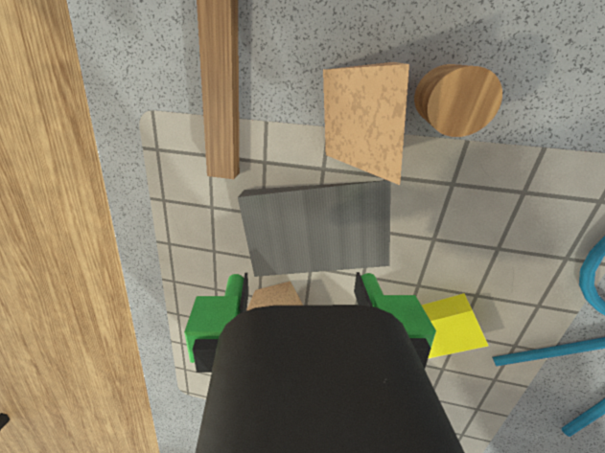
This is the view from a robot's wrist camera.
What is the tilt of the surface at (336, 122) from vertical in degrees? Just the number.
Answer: 33
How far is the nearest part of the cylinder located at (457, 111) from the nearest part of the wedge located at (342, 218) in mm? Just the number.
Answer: 37
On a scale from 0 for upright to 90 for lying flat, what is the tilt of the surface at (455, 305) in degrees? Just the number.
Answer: 0
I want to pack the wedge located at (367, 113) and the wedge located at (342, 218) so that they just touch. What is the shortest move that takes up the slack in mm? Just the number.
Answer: 17
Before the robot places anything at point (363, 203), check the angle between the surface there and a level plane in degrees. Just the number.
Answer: 8
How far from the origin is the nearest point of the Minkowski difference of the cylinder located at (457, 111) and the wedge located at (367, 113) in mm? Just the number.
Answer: 11
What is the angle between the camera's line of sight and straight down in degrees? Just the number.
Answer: 29
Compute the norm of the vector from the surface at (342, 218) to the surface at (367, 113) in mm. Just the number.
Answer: 75
